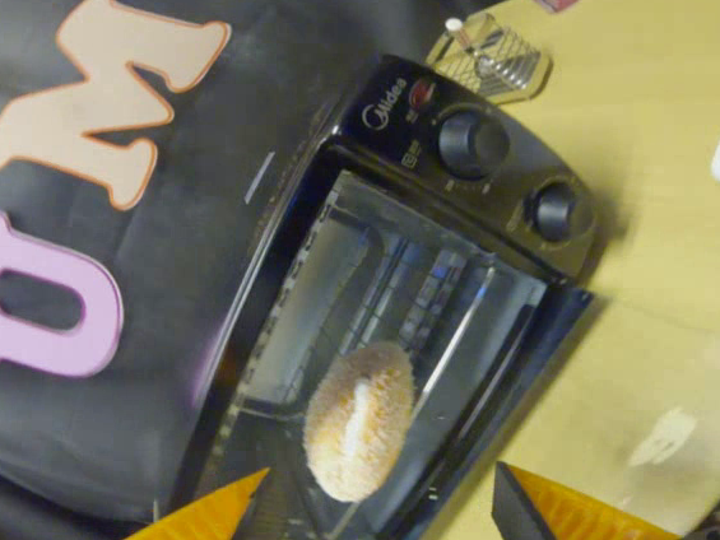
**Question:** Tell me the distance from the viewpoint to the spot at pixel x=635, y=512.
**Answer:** 5.9 inches

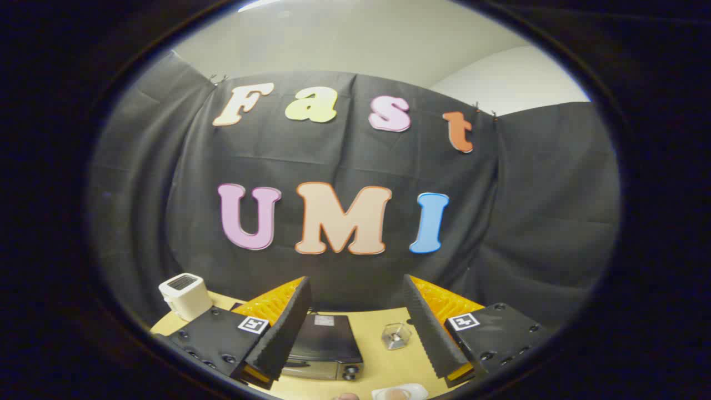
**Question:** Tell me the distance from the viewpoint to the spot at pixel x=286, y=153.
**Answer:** 26.8 inches

